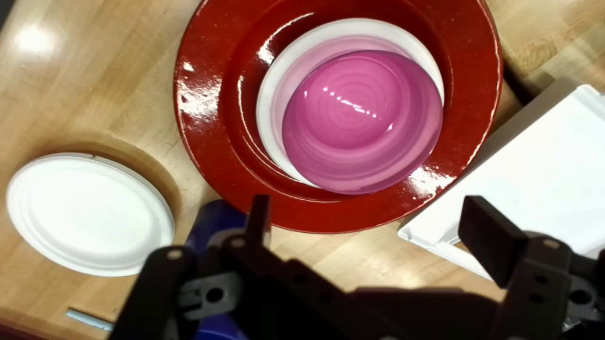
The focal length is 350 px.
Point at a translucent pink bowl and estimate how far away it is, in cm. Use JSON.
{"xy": [354, 108], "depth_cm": 29.6}
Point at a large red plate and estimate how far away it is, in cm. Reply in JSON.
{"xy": [203, 103], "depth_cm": 27.7}
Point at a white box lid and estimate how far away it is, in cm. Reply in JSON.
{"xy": [534, 189], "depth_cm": 34.3}
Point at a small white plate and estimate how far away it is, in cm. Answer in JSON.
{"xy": [270, 101], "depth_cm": 27.5}
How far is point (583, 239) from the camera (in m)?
0.38
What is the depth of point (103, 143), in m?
0.32
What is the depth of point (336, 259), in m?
0.41
